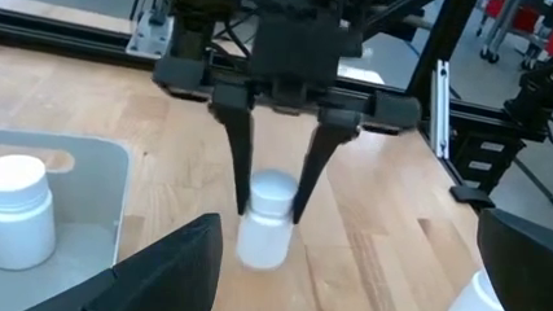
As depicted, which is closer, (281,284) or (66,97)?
(281,284)

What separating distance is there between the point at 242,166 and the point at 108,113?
0.256 metres

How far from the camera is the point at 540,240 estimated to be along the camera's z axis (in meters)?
0.079

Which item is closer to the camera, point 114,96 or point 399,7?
point 114,96

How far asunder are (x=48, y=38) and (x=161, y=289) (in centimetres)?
58.5

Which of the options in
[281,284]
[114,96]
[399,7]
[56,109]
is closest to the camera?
[281,284]

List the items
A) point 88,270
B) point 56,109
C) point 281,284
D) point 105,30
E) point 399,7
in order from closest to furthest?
point 88,270 → point 281,284 → point 56,109 → point 399,7 → point 105,30

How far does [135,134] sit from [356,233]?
257 millimetres

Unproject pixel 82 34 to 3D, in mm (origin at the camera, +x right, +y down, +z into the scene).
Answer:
(-269, -168, 600)

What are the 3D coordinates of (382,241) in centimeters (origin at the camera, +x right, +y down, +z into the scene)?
(10.6, 8.6, 41.2)

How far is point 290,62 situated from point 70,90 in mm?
363

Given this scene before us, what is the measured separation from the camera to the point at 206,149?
1.544 feet

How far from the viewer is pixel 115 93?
52.0cm

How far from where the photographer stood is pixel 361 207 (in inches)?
17.68

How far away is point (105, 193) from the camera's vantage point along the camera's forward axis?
327 mm

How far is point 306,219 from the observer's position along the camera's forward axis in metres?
0.415

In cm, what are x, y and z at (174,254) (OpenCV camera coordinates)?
(-1.9, 1.9, 8.2)

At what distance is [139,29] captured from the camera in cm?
62.7

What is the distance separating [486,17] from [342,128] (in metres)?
5.166

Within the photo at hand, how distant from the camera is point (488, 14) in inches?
179.41

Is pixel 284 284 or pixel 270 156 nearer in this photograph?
pixel 284 284

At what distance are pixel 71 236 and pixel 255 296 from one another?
0.148 m

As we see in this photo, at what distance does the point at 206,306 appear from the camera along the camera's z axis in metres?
0.096
